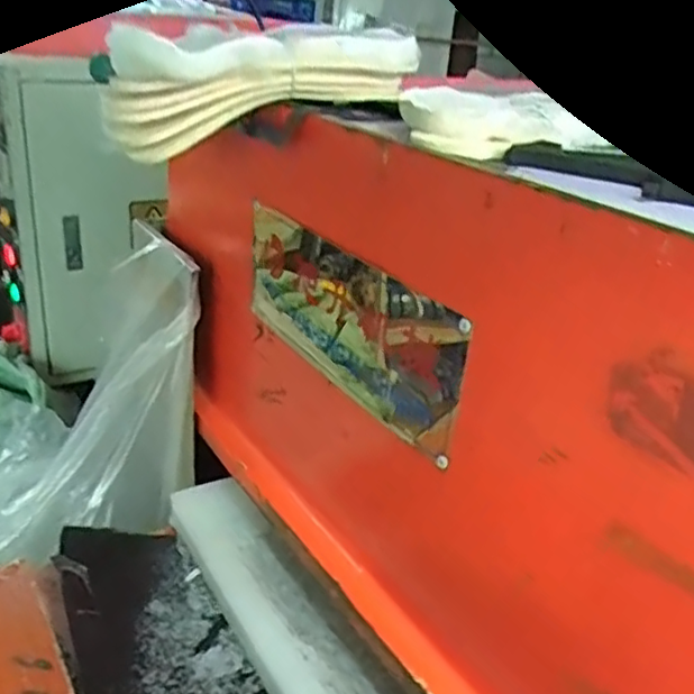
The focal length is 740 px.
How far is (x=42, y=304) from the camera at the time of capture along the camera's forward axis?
1.13 meters

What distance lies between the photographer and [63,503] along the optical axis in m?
0.69

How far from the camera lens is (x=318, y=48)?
1.794 ft

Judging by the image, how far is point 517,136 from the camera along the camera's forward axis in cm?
45.9

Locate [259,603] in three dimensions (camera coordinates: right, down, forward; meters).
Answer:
(-0.072, 0.213, 0.612)

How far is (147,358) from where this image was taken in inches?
27.08

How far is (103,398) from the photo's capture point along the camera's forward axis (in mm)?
710

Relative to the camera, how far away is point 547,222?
0.35 metres

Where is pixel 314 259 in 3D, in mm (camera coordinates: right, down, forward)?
(-24, -64, 544)

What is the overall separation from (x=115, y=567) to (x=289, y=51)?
1.479 ft

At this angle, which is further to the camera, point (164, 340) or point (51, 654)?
point (164, 340)

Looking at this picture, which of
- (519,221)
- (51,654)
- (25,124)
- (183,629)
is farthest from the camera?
(25,124)

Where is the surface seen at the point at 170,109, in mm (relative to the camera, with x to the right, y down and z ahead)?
(-115, -155, 480)

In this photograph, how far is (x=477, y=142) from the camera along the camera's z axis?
439mm

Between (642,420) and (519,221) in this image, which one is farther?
(519,221)

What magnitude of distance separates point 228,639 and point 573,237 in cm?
45.0

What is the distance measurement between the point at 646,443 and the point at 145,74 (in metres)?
0.37

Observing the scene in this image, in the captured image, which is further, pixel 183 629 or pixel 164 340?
pixel 164 340

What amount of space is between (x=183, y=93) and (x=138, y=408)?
0.33m

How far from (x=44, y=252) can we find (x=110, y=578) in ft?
2.04

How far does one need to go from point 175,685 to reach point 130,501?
213 millimetres

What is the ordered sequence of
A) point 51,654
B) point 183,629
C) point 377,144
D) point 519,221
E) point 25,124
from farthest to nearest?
point 25,124 → point 183,629 → point 51,654 → point 377,144 → point 519,221

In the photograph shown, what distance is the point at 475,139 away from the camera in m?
0.44
